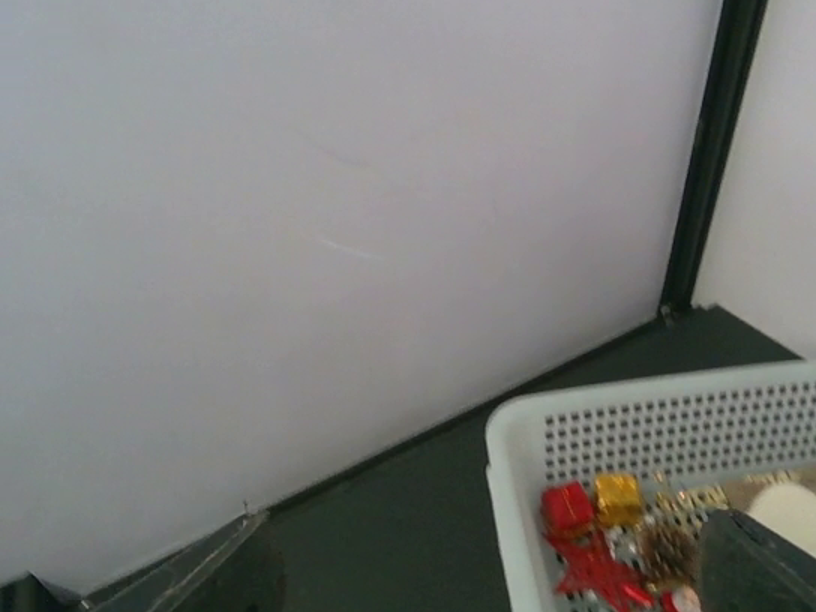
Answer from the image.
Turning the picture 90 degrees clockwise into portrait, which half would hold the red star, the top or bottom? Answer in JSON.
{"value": "bottom"}
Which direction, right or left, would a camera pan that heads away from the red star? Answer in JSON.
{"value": "left"}
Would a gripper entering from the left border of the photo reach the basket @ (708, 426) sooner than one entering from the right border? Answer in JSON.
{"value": "no"}
